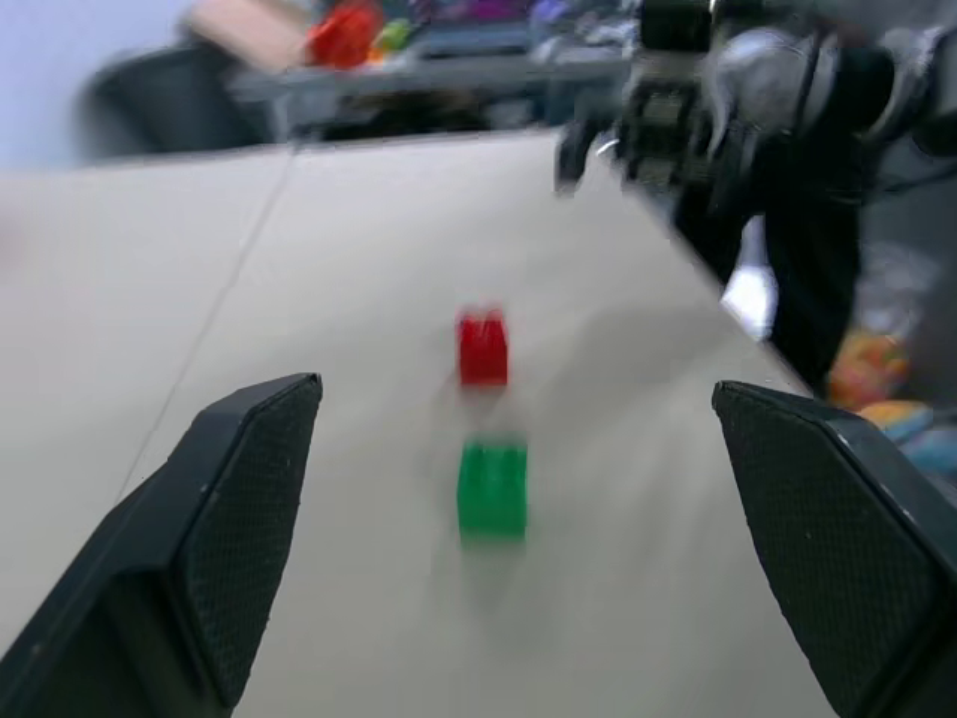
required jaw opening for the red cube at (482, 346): 2.9 cm
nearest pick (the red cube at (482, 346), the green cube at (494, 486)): The green cube
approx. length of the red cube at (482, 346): 4.6 cm
